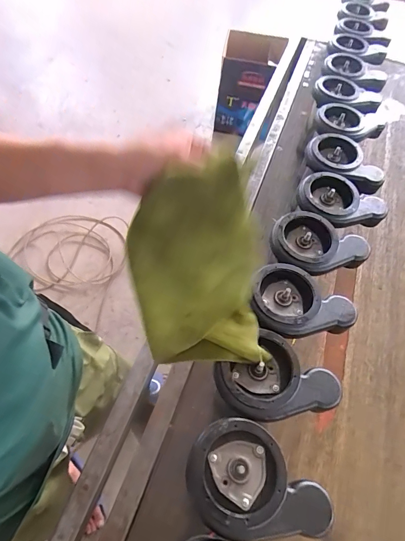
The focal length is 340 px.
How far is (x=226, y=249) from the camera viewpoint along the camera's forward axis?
42.0 cm

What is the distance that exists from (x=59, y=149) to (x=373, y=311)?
69.5cm

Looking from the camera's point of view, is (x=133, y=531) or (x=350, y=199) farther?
(x=350, y=199)

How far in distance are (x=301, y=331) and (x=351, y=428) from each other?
0.250 meters

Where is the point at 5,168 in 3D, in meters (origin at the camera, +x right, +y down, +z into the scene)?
(-0.226, -0.117, 0.390)

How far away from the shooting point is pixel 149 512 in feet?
1.710

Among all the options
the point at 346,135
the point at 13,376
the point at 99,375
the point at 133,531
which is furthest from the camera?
the point at 346,135

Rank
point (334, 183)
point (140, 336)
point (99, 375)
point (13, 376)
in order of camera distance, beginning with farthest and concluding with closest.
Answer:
point (140, 336) > point (334, 183) > point (99, 375) > point (13, 376)

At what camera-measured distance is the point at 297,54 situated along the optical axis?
61.40 inches

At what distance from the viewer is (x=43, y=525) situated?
563 mm

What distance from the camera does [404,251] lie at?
85.2 cm

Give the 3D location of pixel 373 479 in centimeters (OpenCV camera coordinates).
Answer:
(28.7, 34.9, 57.1)

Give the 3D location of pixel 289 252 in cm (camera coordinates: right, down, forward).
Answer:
(15.0, -3.1, 58.6)

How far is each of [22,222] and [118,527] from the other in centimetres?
154.1

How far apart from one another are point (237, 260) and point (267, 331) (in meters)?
0.123

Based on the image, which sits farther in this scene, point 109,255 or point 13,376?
point 109,255

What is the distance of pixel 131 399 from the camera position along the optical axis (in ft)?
1.982

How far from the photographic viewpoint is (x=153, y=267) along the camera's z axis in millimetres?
420

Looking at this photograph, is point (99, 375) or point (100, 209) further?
point (100, 209)

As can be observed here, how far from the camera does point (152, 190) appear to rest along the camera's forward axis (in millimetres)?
362

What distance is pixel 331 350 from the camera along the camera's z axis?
698mm

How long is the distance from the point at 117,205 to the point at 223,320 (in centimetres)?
143.4

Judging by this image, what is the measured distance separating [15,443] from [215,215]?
1.093ft
